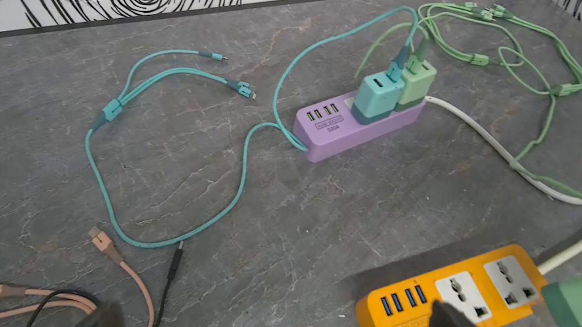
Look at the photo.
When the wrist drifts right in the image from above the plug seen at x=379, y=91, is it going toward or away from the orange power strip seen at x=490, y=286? Toward
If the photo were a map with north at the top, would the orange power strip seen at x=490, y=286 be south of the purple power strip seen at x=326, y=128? Yes
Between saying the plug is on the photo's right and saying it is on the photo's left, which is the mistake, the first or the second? The second
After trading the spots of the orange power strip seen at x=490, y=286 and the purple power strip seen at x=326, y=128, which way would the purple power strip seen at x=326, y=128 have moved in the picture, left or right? Right
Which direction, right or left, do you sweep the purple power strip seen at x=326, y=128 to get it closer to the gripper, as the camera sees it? Left
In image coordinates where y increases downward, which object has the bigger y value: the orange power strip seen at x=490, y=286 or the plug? The orange power strip
